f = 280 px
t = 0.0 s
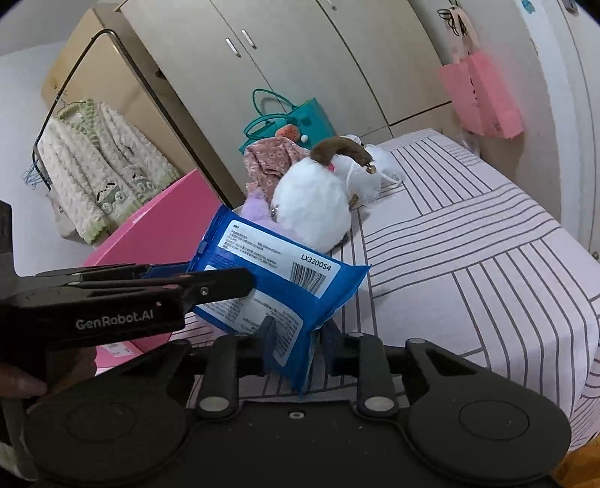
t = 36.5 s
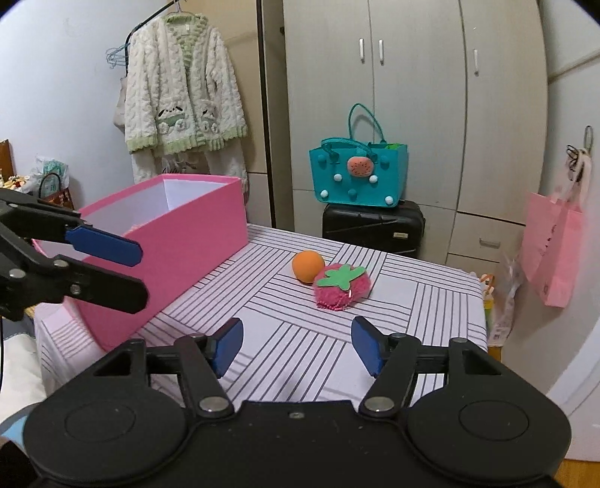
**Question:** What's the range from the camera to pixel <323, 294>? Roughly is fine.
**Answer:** 12 in

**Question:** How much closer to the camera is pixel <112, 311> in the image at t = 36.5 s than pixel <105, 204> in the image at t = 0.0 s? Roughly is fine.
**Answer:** 26 in

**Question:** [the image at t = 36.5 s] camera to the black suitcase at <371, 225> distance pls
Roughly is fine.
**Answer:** 35 in

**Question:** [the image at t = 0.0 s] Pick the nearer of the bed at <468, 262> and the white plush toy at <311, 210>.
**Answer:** the bed

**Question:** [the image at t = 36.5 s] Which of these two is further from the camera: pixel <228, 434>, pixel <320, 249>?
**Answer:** pixel <320, 249>

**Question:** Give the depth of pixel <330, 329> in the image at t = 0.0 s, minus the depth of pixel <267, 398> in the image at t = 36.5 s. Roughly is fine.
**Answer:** -4 in

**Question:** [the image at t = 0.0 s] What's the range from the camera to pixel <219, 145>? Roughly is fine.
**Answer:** 43 in

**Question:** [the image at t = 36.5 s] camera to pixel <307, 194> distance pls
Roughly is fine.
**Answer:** 46 in

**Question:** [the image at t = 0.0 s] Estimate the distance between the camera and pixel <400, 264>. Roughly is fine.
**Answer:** 7 in

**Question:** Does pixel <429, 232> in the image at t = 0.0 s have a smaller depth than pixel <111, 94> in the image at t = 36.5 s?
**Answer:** yes

